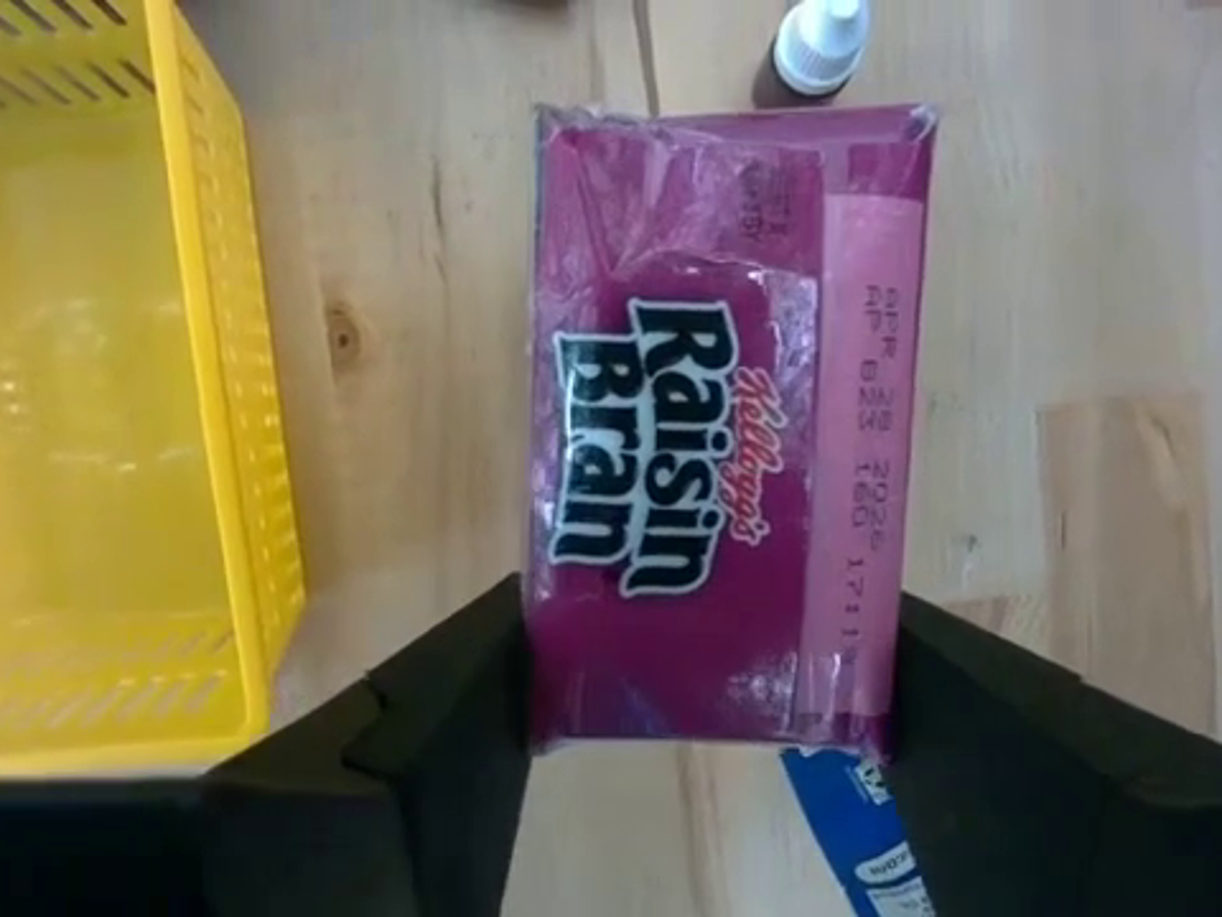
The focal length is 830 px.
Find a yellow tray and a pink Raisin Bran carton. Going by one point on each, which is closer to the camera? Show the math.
Yellow tray: at (52, 594), depth ≈ 20.5 cm
Pink Raisin Bran carton: at (726, 271), depth ≈ 8.0 cm
Comparison: 8.0 < 20.5
Closer: pink Raisin Bran carton
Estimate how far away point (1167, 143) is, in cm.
20.3
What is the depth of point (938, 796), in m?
0.082
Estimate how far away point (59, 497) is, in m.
0.203
